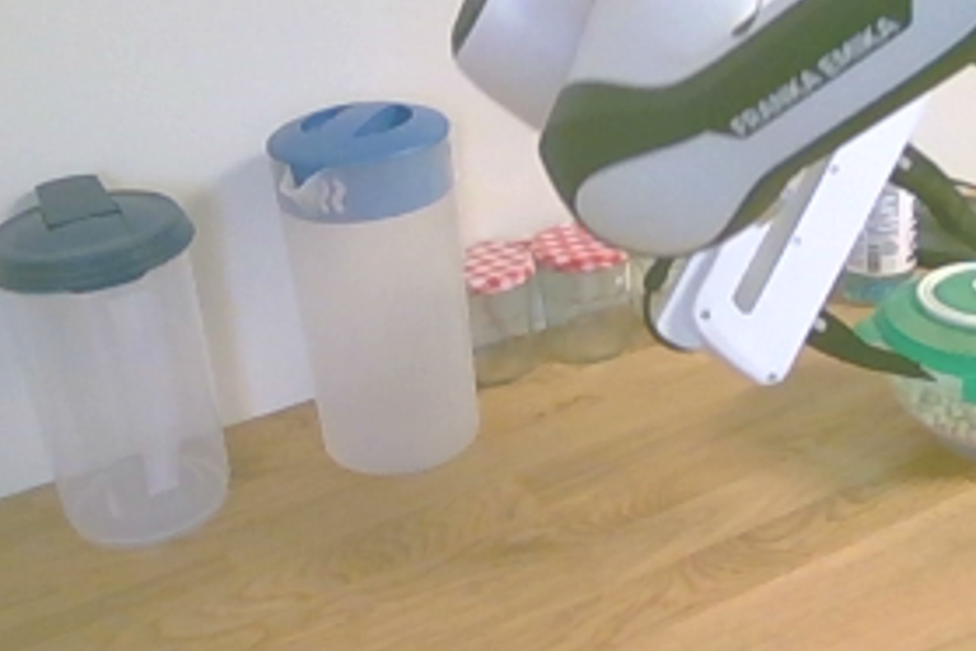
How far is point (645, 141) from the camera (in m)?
0.550
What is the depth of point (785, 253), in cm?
75.0
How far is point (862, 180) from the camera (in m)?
0.761
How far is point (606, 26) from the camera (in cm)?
59.4
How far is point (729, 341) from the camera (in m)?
0.744
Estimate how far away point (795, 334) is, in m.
0.760
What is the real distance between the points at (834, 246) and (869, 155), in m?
0.054
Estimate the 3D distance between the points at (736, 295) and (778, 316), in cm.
2.8
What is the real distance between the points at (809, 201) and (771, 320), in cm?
6.8
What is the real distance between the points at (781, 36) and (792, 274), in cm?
27.3
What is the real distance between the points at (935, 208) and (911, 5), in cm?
33.5
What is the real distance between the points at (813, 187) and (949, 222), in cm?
10.0
